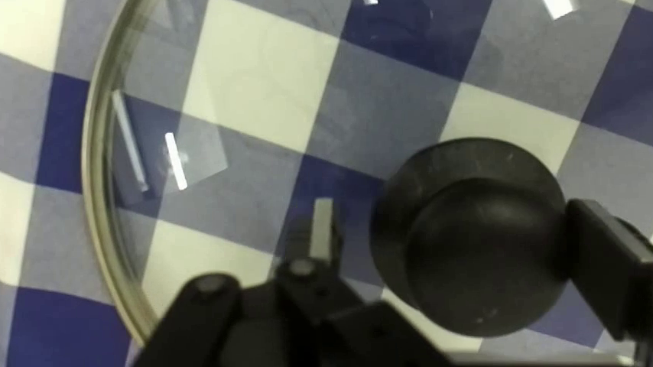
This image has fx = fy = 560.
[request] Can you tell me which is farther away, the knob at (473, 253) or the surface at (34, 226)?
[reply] the surface at (34, 226)
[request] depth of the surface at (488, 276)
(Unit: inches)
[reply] 6 in
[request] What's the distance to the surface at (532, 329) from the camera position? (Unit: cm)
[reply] 22 cm
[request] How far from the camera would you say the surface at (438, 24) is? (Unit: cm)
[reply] 18 cm
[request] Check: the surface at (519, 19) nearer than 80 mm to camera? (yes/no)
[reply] no
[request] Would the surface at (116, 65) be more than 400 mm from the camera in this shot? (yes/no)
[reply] no
